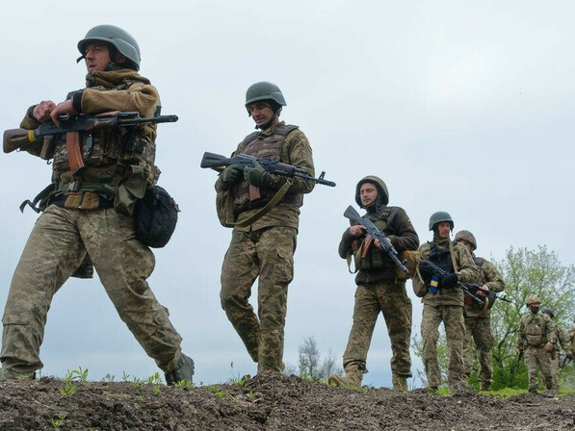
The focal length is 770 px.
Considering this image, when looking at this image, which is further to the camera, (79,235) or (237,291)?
(237,291)

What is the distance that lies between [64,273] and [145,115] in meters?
1.33

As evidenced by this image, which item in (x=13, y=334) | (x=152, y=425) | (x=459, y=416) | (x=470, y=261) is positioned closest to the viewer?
(x=152, y=425)

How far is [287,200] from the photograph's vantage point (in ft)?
23.7

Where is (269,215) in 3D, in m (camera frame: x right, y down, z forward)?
(-0.17, 0.00, 7.10)

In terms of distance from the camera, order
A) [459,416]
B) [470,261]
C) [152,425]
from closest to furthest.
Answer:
[152,425]
[459,416]
[470,261]

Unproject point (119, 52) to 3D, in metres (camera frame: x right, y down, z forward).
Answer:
(-1.31, -1.28, 6.02)

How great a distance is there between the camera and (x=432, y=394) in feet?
25.8

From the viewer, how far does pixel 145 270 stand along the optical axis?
18.7ft

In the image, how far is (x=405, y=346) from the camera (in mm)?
8811

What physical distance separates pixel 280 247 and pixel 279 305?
52 cm

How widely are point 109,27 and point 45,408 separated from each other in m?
3.32

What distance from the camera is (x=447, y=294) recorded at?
10.4 metres

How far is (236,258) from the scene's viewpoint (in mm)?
7169

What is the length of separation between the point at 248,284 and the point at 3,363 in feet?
8.15

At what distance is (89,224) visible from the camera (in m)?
5.60

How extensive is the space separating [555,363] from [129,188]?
19696 millimetres

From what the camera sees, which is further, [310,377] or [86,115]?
[310,377]

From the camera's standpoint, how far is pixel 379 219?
30.0 ft

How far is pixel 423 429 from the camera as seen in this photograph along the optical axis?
19.1ft

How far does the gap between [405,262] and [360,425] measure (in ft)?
11.3

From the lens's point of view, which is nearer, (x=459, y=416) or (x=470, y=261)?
(x=459, y=416)

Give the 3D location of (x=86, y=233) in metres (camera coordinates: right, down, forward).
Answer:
(-1.47, 0.13, 5.60)
